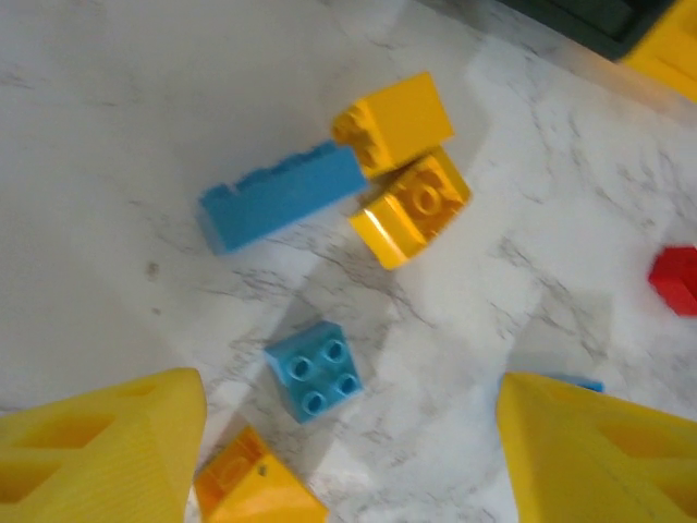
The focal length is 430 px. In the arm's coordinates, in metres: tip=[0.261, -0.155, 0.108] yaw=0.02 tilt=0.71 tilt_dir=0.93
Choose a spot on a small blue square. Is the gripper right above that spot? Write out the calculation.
Small blue square: pixel (317, 372)
Going straight down, the gripper lands at: (243, 332)
Gap right in the picture ~ 0.026 m
Gap up in the picture ~ -0.016 m
Picture right, in the arm's axes = (cos(yaw), sin(yaw)) = (cos(0.02), sin(0.02)) = (1.000, 0.020)
Picture up, in the arm's axes = (-sin(yaw), cos(yaw)) = (-0.020, 1.000)
Move = gap right * picture right + gap up * picture up = 0.026 * (1.000, 0.020) + (-0.016) * (-0.020, 1.000) = (0.026, -0.015) m
Target = tip + move = (0.261, -0.155) + (0.026, -0.015) = (0.287, -0.170) m
Length of the move = sqrt(0.026**2 + (-0.015)**2) = 0.030 m
Lined up (within 0.02 m)? 0.030 >= 0.02, so no
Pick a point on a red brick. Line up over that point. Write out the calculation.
Red brick: pixel (677, 278)
Going straight down, the gripper lands at: (243, 332)
Gap right in the picture ~ 0.293 m
Gap up in the picture ~ 0.024 m
Picture right, in the arm's axes = (cos(yaw), sin(yaw)) = (cos(0.02), sin(0.02)) = (1.000, 0.020)
Picture up, in the arm's axes = (-sin(yaw), cos(yaw)) = (-0.020, 1.000)
Move = gap right * picture right + gap up * picture up = 0.293 * (1.000, 0.020) + 0.024 * (-0.020, 1.000) = (0.293, 0.030) m
Target = tip + move = (0.261, -0.155) + (0.293, 0.030) = (0.554, -0.125) m
Length of the move = sqrt(0.293**2 + 0.030**2) = 0.295 m
Lined up before moving (within 0.02 m)? 0.295 >= 0.02, so no
